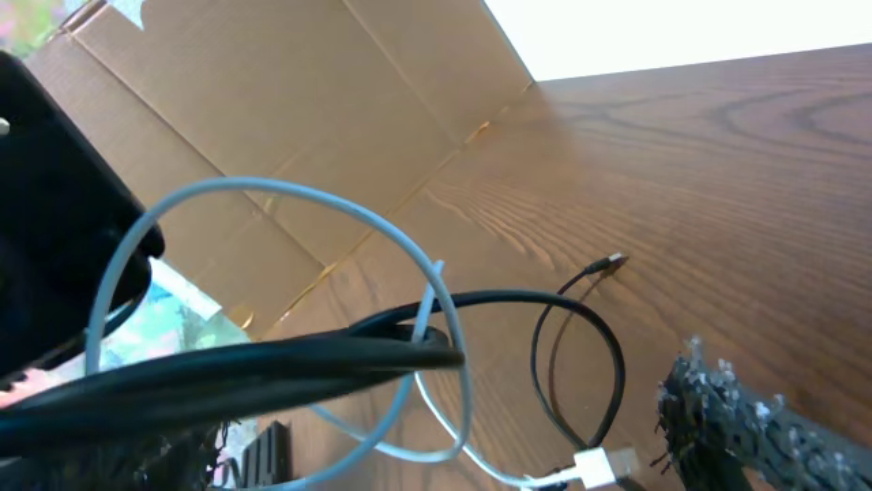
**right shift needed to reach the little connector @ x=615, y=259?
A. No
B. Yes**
B. Yes

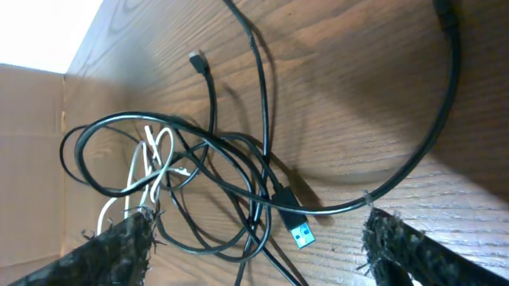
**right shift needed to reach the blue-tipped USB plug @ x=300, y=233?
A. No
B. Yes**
B. Yes

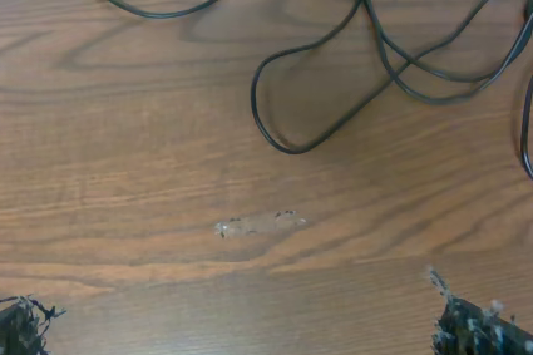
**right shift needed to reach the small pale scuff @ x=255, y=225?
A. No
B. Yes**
B. Yes

